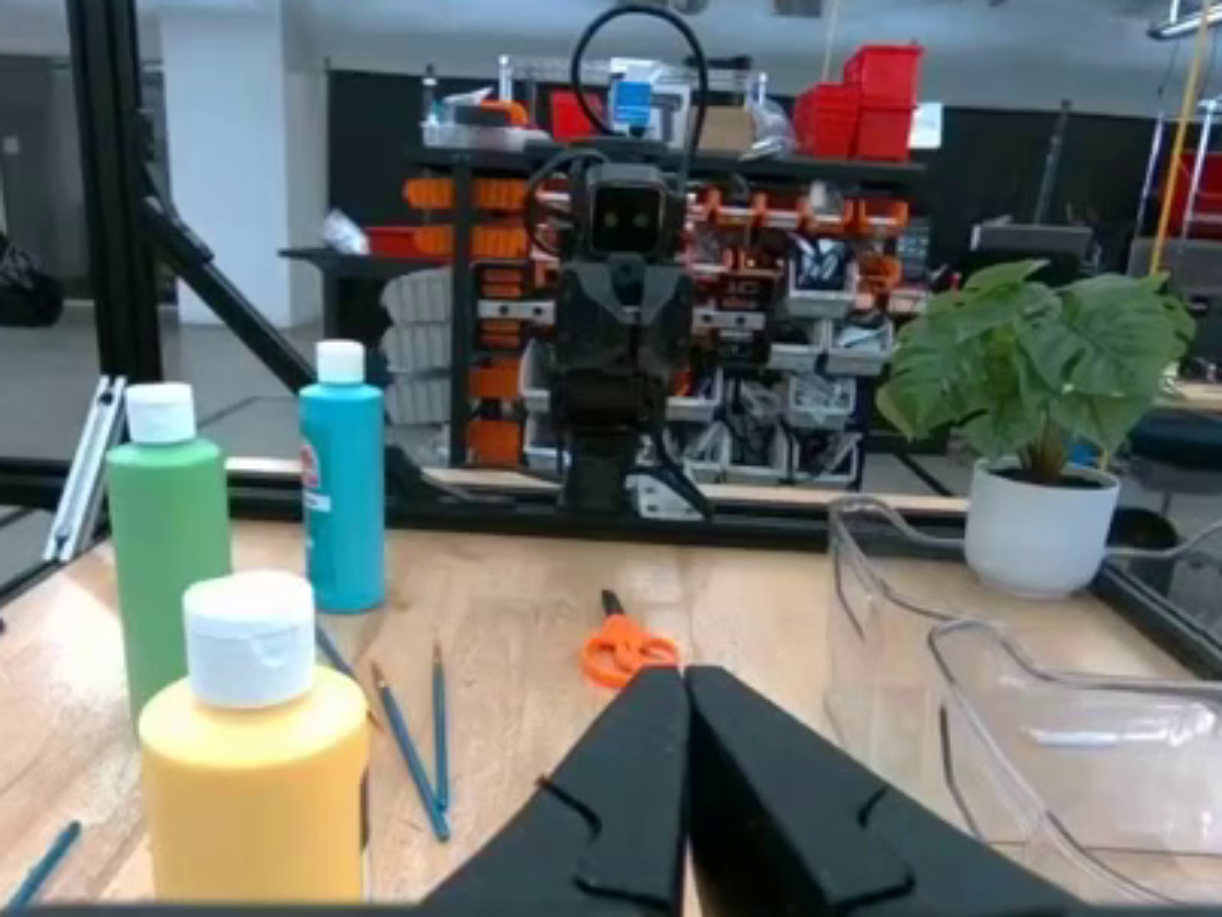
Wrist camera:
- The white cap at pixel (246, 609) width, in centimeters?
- Maybe 2.7 centimeters.
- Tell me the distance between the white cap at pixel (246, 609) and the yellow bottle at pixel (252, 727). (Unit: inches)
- Looks like 1.0 inches.
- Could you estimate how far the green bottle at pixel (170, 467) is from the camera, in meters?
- The green bottle at pixel (170, 467) sits about 0.413 meters away.
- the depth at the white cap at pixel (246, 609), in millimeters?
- The camera is 212 millimeters from the white cap at pixel (246, 609).
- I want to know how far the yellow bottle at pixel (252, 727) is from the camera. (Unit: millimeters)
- The yellow bottle at pixel (252, 727) sits about 210 millimeters away.
